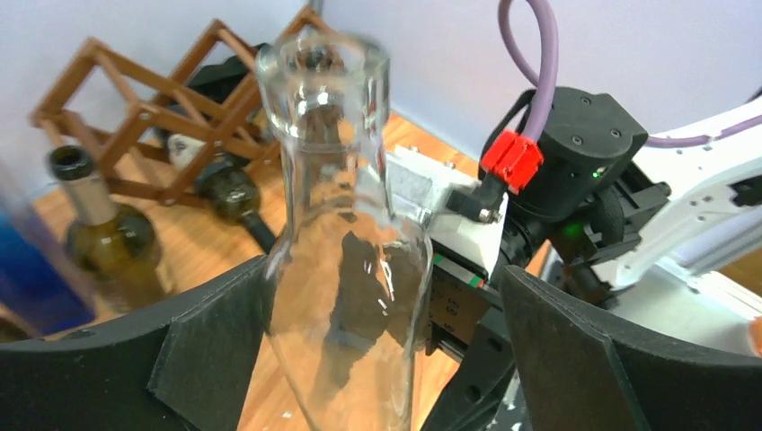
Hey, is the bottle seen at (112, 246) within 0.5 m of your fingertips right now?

Yep

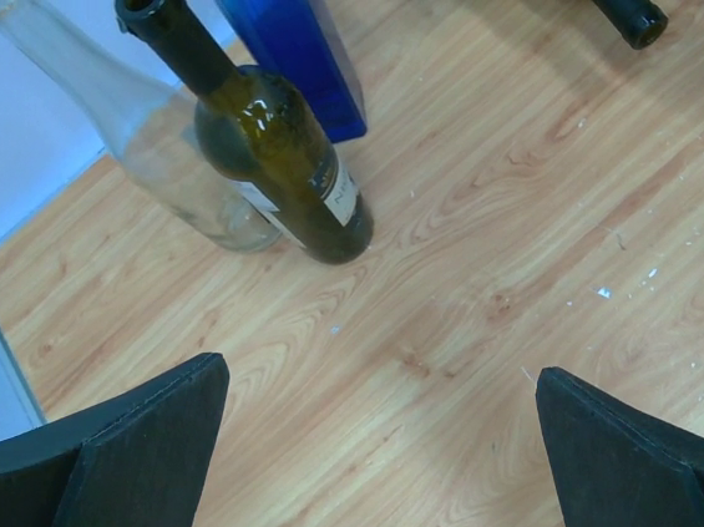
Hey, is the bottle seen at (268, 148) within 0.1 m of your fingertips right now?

Nope

